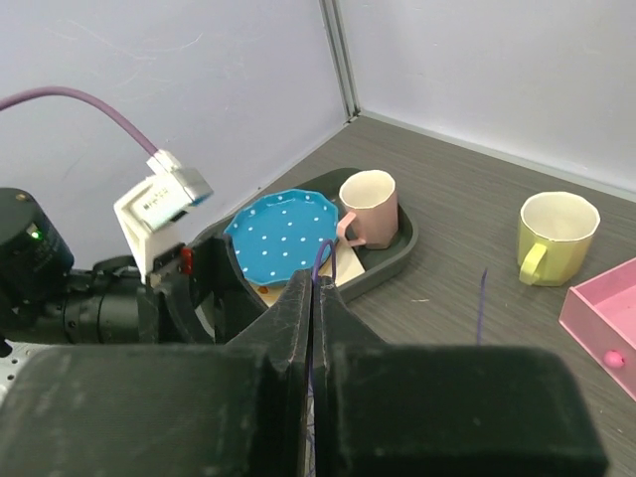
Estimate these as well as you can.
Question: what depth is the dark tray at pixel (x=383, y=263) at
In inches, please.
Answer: Estimated at 21.2 inches.

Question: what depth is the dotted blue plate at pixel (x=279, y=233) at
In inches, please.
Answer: Estimated at 24.8 inches.

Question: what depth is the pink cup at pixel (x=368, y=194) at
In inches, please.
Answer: Estimated at 23.3 inches.

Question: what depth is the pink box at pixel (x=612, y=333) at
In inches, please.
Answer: Estimated at 15.6 inches.

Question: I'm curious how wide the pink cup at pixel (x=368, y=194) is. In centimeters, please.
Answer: Probably around 7.8 centimeters.

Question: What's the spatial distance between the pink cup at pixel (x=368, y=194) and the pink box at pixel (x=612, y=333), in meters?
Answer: 0.342 meters or so.

